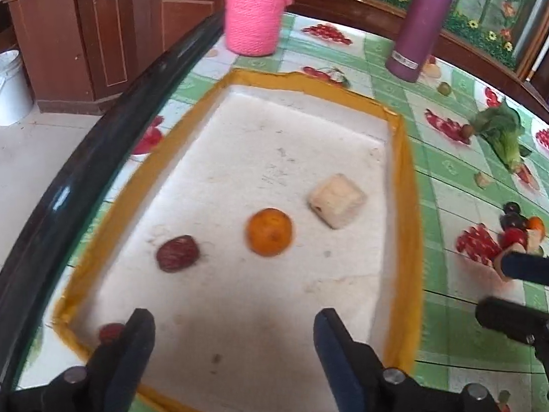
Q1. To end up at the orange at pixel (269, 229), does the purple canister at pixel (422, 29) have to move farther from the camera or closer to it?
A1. closer

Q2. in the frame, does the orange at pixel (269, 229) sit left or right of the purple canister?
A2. left

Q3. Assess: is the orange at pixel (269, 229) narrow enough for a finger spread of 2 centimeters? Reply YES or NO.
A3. NO

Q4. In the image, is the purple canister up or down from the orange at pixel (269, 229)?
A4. up

